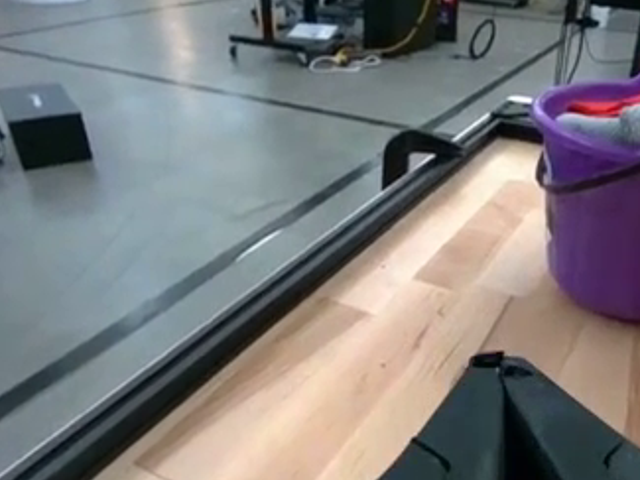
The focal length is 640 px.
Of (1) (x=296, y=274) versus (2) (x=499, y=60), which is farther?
(2) (x=499, y=60)

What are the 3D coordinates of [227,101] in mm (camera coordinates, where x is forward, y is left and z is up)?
(3482, 455, 714)

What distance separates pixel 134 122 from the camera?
10.609 ft

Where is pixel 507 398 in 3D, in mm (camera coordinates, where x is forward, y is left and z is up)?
(84, -26, -22)

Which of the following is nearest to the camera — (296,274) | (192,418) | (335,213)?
(192,418)

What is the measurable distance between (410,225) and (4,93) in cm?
290.4

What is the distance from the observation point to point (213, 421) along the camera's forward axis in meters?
0.354

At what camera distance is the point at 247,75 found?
387.5 centimetres

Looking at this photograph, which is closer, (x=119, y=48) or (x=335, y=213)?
(x=335, y=213)

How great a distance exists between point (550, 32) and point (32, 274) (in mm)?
4185

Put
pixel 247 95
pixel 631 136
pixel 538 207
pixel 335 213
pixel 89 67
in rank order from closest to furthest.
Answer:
pixel 631 136
pixel 538 207
pixel 335 213
pixel 247 95
pixel 89 67

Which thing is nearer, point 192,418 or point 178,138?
point 192,418

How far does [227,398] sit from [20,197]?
242.9 cm

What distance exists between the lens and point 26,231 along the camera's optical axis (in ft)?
7.654

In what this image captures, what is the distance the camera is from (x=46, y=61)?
13.438ft

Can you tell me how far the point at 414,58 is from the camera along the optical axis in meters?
4.244

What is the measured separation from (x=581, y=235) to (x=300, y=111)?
3039mm

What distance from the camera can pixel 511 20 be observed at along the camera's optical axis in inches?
198.07

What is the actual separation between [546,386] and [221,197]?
2439mm

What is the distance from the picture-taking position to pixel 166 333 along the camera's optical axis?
5.827 ft

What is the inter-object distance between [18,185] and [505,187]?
7.955ft

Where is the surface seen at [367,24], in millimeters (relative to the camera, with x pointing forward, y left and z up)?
(4112, -315, 1360)

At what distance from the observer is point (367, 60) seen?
416.1 cm
